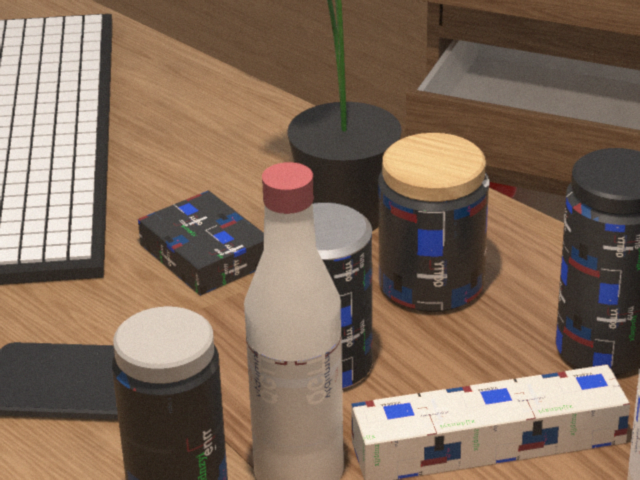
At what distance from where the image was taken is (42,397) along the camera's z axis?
1.17 m

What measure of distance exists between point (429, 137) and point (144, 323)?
32.2 centimetres

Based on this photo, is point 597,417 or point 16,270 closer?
point 597,417

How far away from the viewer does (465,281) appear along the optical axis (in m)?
1.24

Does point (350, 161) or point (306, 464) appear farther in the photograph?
point (350, 161)

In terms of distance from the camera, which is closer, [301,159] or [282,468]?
[282,468]

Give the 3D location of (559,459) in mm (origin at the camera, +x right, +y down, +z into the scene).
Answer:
(161, 147, 1114)

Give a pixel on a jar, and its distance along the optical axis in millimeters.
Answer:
(169,397), 988 millimeters

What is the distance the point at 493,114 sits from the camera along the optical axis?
213.4 centimetres

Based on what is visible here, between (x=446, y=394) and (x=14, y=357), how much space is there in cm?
31.9

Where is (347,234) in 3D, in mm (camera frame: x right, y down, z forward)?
(19, -4, 1123)

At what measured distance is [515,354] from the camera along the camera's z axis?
1.21 meters

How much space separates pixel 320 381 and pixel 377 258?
28.5cm

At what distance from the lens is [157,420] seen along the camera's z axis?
999 millimetres

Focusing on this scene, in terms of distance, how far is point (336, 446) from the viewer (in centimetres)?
108.3

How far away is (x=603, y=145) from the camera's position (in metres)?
2.10

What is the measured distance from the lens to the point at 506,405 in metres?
1.11

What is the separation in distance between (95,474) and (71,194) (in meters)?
0.33
